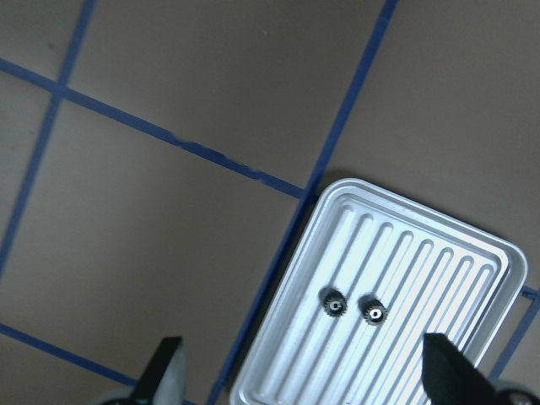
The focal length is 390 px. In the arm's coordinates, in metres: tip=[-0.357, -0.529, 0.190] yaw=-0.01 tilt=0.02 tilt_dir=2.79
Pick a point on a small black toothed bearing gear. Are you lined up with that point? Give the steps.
Small black toothed bearing gear: at (334, 303)
Where the gripper would land: (289, 241)
Offset right in the image ≈ 0.040 m
Offset up in the image ≈ -0.057 m
Image right, in the arm's axes = (cos(yaw), sin(yaw)) = (cos(-0.01), sin(-0.01)) = (1.000, -0.010)
Image up, in the arm's axes = (-sin(yaw), cos(yaw)) = (0.010, 1.000)
Move = offset right × image right + offset up × image up = 0.040 × (1.000, -0.010) + (-0.057) × (0.010, 1.000) = (0.039, -0.057) m
Goal = tip + move = (-0.357, -0.529) + (0.039, -0.057) = (-0.318, -0.586) m
Distance to move = √(0.039² + (-0.057)²) = 0.069 m
Lined up (within 0.02 m)? 0.069 ≥ 0.02, so no
